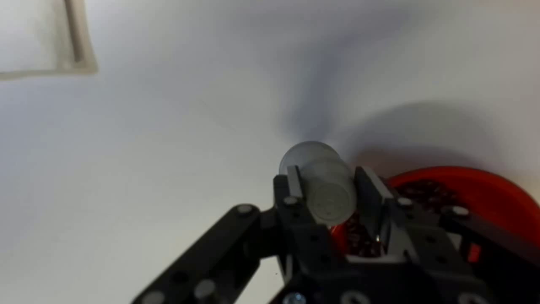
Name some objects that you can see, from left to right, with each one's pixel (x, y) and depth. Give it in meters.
dark bean: [365, 251]; 0.279 m
dark bean: [432, 200]; 0.263 m
red bowl: [501, 202]; 0.236 m

